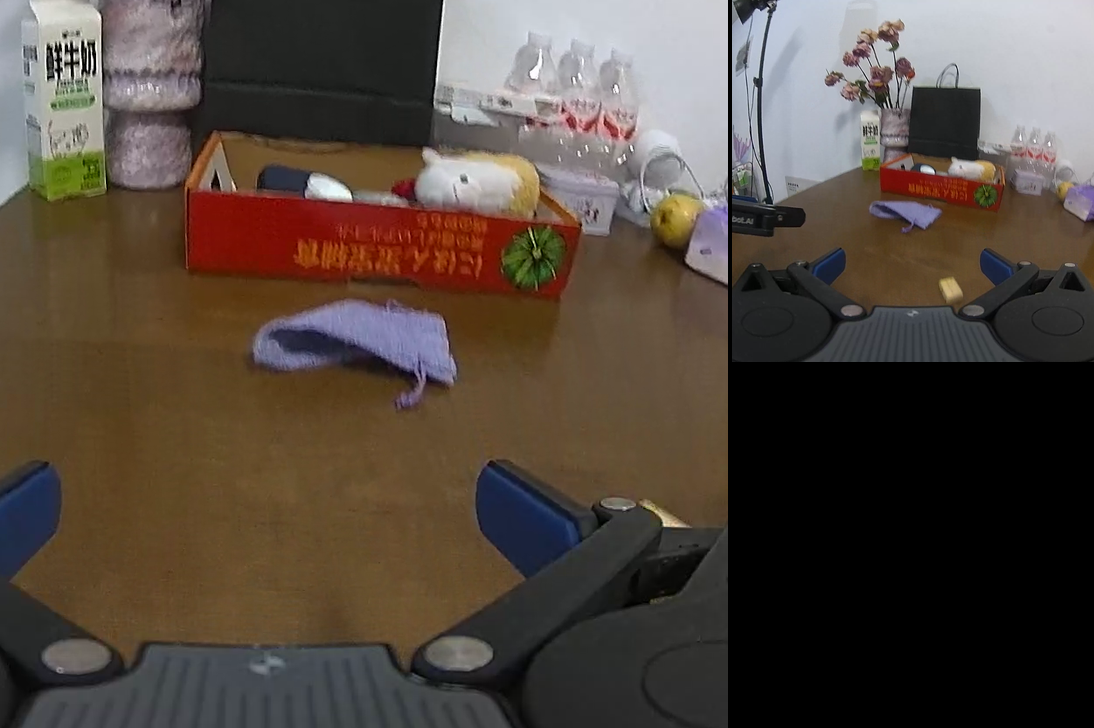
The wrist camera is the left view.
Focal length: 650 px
Checking: how far is the purple knitted pouch at (354, 344) from my camera right now in mm? No need to be exact. 420
camera to the brown wooden table at (98, 336) distance pls
I need it in mm. No need to be exact. 408
Work out how far the red cardboard box at (383, 248) is from the camera's viewpoint. I need it in mm. No need to be exact. 515
Next, the distance between the point at (37, 352) and the point at (84, 242). I need it in mm. No need to be exact. 199
I want to know how far the plush toy at (479, 180) is from the camera. I need it in mm. No need to be exact. 508
Please determine how far apart the purple knitted pouch at (354, 344) and the brown wooden table at (98, 336) are. I need it in mm. No need to be exact. 169
Could you check which is nearer to the camera, the point at (450, 612) or the point at (236, 103)? point at (450, 612)
Please estimate how far the plush toy at (479, 180) lies from the red cardboard box at (383, 248). I need it in mm. No need to be exact. 97
